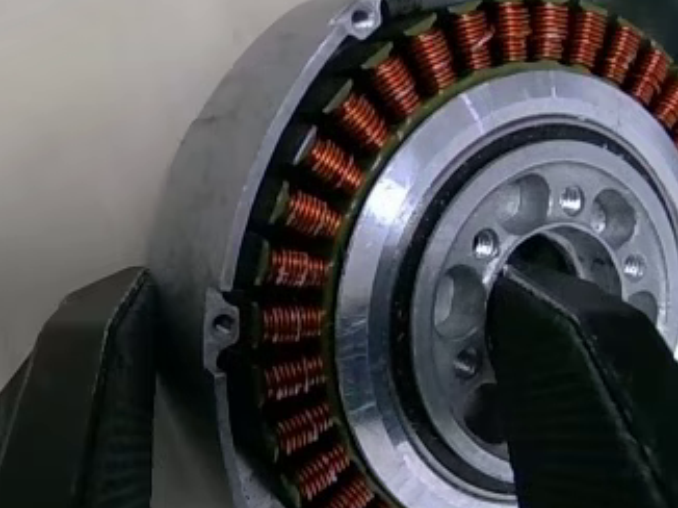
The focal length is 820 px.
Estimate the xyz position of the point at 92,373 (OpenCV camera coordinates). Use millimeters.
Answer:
(-22, 11, 71)

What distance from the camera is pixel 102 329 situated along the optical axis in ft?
0.249

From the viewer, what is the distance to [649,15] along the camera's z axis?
137 mm

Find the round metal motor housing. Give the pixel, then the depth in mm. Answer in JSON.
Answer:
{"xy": [385, 309], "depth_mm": 105}

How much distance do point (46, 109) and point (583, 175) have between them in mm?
73

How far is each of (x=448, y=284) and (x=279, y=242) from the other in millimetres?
23

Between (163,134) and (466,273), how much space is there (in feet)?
0.147

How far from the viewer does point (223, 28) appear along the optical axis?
0.117 m

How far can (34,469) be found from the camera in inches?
2.49

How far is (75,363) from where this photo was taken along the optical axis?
0.072m

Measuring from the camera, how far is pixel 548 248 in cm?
11.6

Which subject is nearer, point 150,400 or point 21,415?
point 21,415

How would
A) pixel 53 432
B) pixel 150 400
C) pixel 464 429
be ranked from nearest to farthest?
1. pixel 53 432
2. pixel 150 400
3. pixel 464 429

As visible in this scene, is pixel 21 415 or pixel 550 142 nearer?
pixel 21 415

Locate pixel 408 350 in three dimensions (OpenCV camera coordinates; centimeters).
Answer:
(0.8, 1.2, 10.6)

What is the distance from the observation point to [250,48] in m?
0.115

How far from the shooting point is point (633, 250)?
12.4 cm
